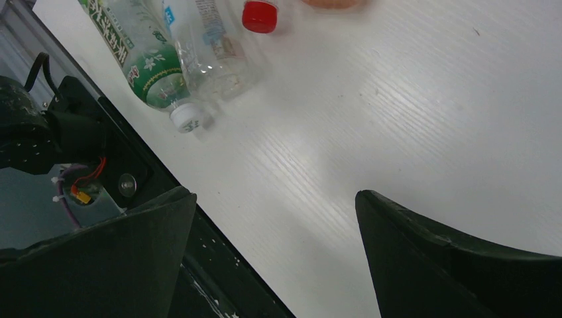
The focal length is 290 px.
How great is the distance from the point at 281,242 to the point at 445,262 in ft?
0.780

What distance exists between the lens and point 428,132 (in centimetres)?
24.5

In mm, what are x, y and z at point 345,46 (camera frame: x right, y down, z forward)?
(63, -105, 269)

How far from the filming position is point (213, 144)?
0.323m

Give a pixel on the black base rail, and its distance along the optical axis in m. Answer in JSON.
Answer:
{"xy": [132, 192], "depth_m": 0.356}

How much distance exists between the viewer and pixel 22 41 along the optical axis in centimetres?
44.0

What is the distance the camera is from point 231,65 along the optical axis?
258mm

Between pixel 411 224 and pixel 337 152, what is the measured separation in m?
0.184

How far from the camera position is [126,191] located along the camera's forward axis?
361 mm

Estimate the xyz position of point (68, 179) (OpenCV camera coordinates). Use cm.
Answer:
(-29.7, 3.1, 40.0)

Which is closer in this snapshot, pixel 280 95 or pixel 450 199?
pixel 450 199

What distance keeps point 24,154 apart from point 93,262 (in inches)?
11.56

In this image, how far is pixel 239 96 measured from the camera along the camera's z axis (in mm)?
310

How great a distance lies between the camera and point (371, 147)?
263 mm

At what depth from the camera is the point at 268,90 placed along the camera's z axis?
0.298 meters

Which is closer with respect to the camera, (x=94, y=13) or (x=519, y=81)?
(x=519, y=81)

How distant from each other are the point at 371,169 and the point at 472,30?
0.141 meters
